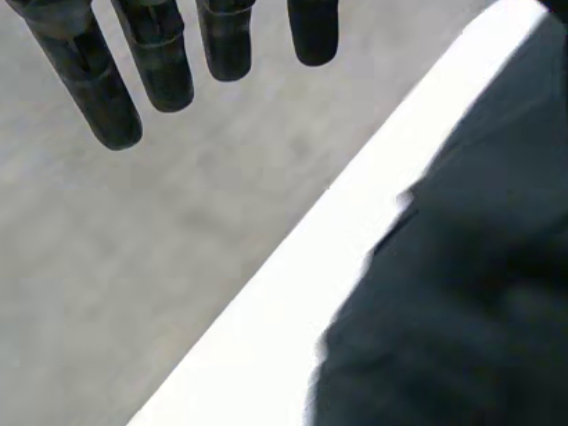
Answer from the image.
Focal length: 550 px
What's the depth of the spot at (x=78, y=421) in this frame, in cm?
63.8
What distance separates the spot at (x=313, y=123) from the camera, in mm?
801
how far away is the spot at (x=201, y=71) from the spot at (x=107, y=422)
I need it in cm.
45.5
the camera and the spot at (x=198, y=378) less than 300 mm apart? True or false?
False.
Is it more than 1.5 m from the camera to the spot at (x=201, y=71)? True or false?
False.
